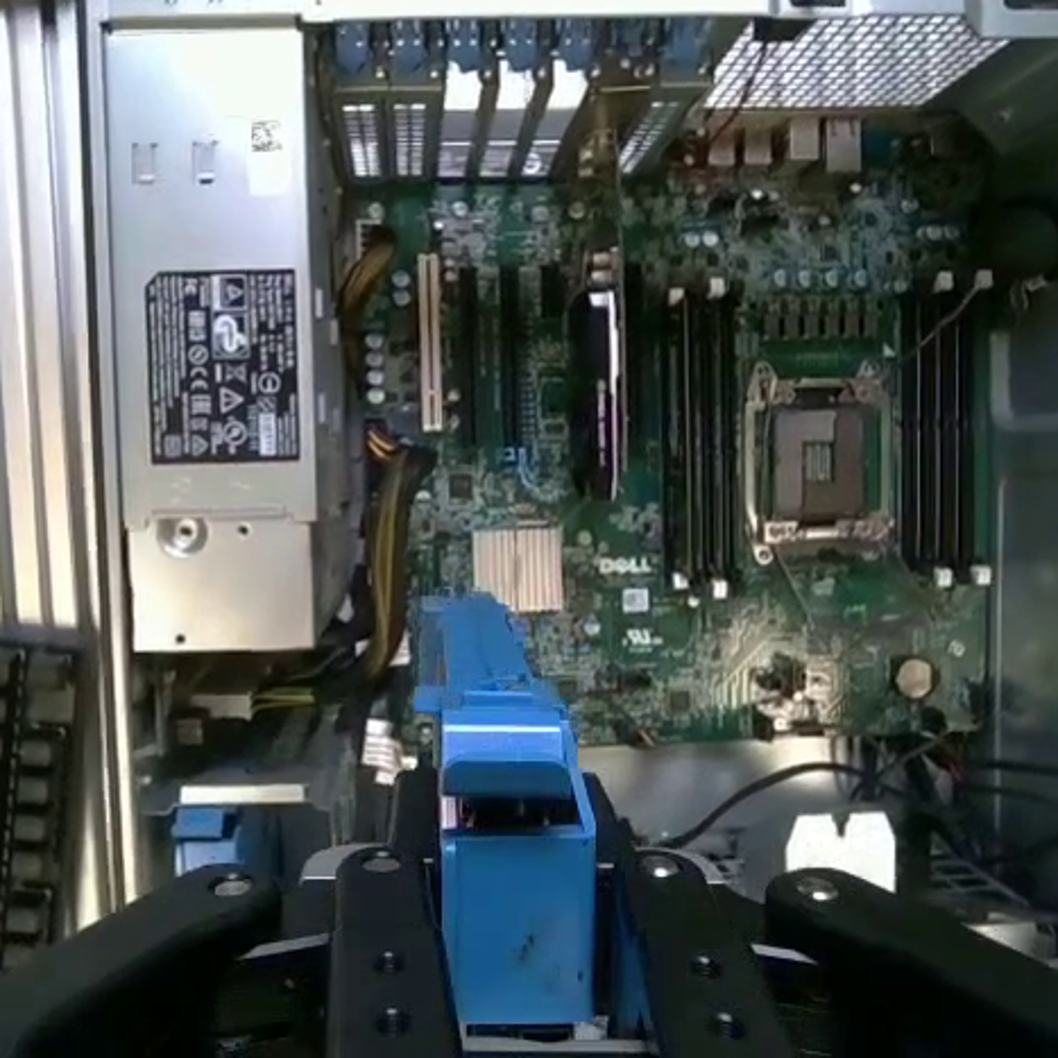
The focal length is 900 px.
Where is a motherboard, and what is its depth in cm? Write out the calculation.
Location: (712, 463)
Edges: (670, 174), (702, 740)
Size in pixels = sqrt((702 - 670)**2 + (740 - 174)**2) = 567 px
Physical size ~ 29.0 cm
Distance = focal length * physical size / size in pixels = 900 * 29.0 / 567 = 46.0 cm
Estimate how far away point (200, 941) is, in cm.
9.3
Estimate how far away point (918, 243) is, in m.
0.45
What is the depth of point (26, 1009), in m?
0.08
